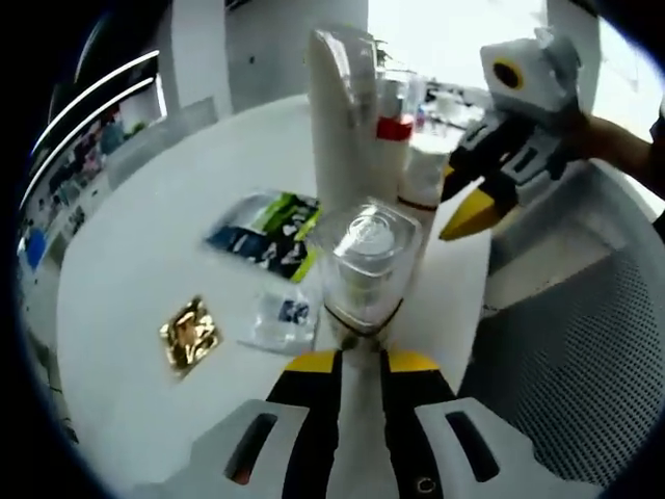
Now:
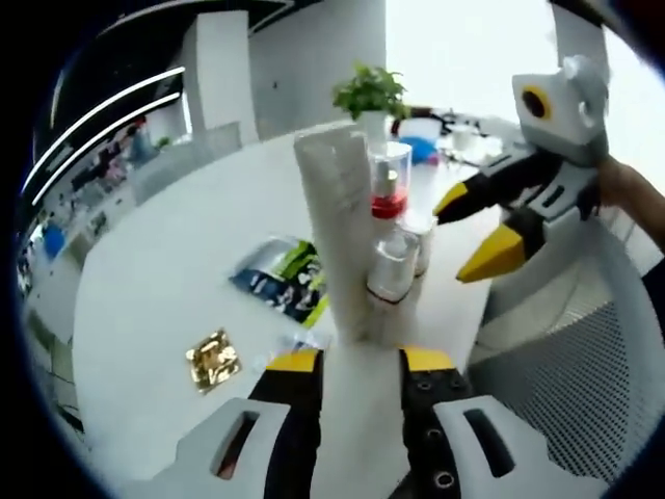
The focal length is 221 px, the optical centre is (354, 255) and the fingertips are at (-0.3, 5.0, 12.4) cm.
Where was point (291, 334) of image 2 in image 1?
[278, 292]
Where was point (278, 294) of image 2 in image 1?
[261, 250]
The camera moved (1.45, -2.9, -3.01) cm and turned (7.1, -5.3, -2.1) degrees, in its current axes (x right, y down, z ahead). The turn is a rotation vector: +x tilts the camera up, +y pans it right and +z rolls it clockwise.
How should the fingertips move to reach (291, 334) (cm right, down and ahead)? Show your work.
In image 1: (278, 292)
Lens distortion: too large to triangulate
Estimated depth ≈ 21.7 cm
Right of the camera ≈ -6.6 cm
Down from the camera ≈ 8.3 cm
From the fingertips = (right, down, depth) − fingertips = (-6.6, 8.3, 21.7) − (-0.3, 5.0, 12.4) = (-6.3, 3.3, 9.3) cm
Between the fingers? no
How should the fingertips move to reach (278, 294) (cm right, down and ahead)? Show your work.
In image 1: (261, 250)
Lens distortion: too large to triangulate
Estimated depth ≈ 25.5 cm
Right of the camera ≈ -9.1 cm
Down from the camera ≈ 4.7 cm
From the fingertips = (right, down, depth) − fingertips = (-9.1, 4.7, 25.5) − (-0.3, 5.0, 12.4) = (-8.8, -0.3, 13.1) cm
Between the fingers? no
